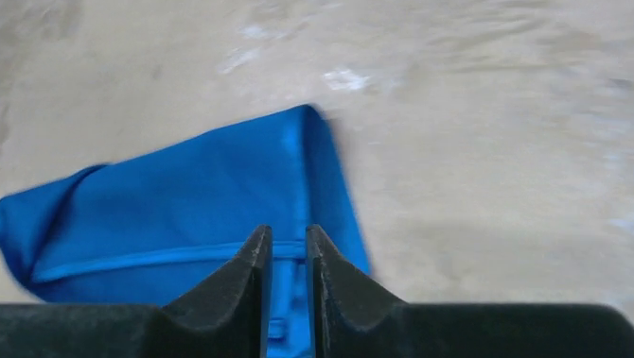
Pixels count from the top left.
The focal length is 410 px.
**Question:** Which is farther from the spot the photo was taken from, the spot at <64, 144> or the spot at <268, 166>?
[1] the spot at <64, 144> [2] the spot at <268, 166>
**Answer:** [1] the spot at <64, 144>

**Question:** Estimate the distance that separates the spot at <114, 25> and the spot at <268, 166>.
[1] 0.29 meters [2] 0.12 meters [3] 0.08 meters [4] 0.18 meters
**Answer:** [4] 0.18 meters

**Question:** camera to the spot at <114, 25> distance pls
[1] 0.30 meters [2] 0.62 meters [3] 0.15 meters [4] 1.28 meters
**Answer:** [1] 0.30 meters

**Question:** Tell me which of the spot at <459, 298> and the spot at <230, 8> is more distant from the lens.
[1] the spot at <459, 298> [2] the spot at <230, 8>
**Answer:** [2] the spot at <230, 8>

